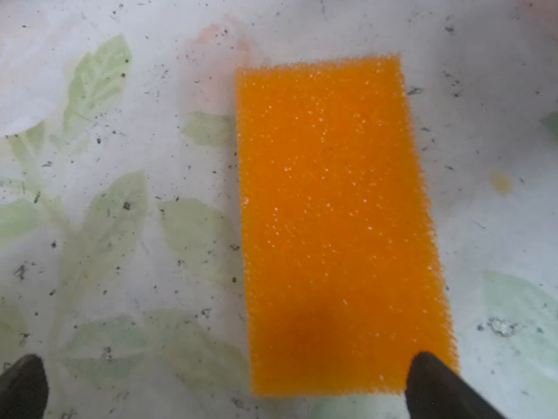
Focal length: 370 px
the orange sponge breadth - 6.8 cm.
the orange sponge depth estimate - 12.9 cm.
